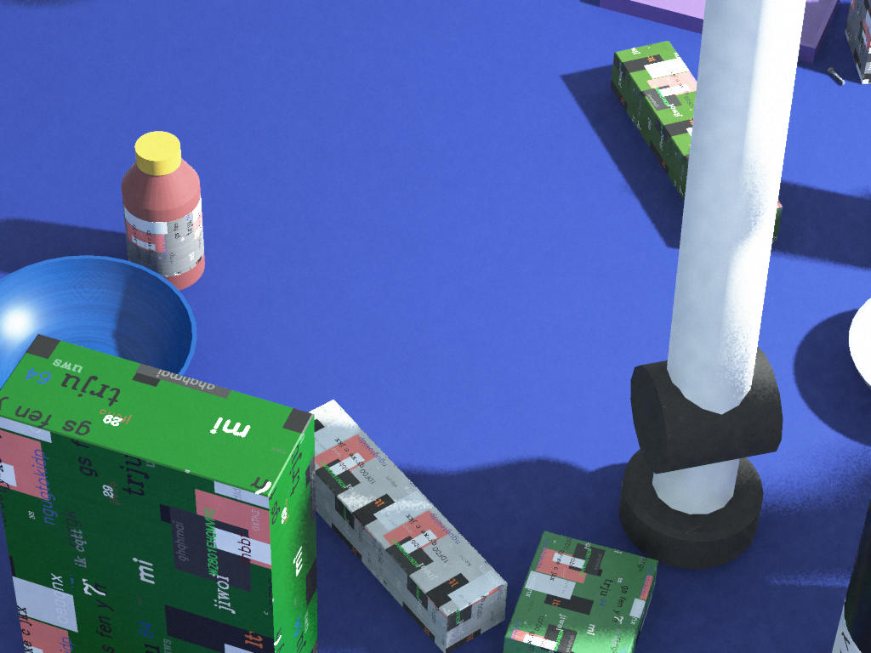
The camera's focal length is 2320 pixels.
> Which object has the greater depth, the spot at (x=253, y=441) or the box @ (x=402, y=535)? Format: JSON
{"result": "box @ (x=402, y=535)"}
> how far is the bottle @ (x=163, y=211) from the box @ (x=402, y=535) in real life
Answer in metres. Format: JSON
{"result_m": 0.30}
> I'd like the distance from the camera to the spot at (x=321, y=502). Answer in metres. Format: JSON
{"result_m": 1.46}
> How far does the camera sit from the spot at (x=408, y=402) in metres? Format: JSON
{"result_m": 1.54}
